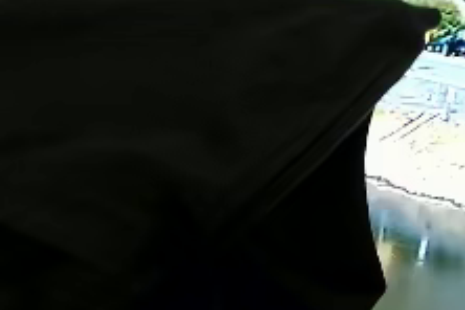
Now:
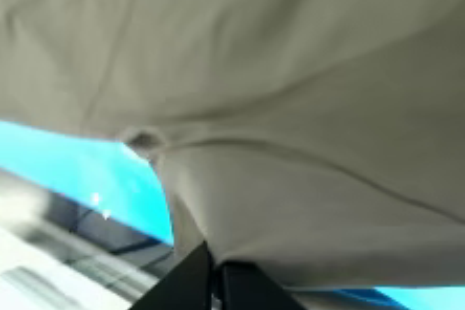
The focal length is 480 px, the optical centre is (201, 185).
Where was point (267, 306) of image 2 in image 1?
on the gripper
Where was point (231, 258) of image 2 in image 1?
on the gripper
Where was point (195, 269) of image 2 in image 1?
on the gripper
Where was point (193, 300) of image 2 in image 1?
on the gripper
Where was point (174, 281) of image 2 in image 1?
on the gripper
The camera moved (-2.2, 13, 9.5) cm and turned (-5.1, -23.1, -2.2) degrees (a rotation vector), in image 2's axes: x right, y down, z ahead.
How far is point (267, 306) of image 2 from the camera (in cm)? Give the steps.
Same point in image 1: it moves with the camera, so can't triangulate
Estimated depth ≈ 11.4 cm
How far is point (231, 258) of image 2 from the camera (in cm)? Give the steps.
Same point in image 1: it moves with the camera, so can't triangulate
Estimated depth ≈ 14.5 cm
